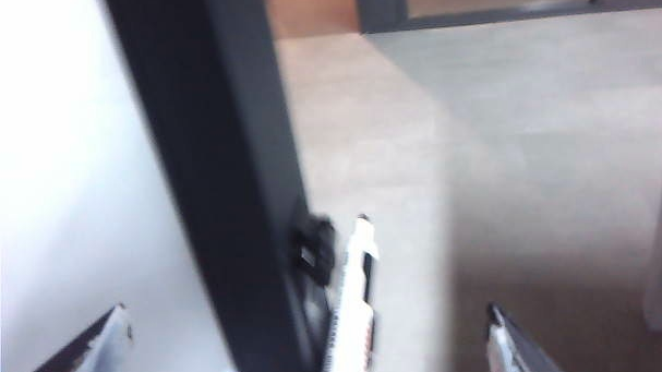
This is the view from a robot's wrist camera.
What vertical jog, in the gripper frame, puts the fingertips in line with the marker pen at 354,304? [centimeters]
9.3cm down.

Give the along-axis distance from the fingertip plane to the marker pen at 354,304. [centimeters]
~7.3cm.

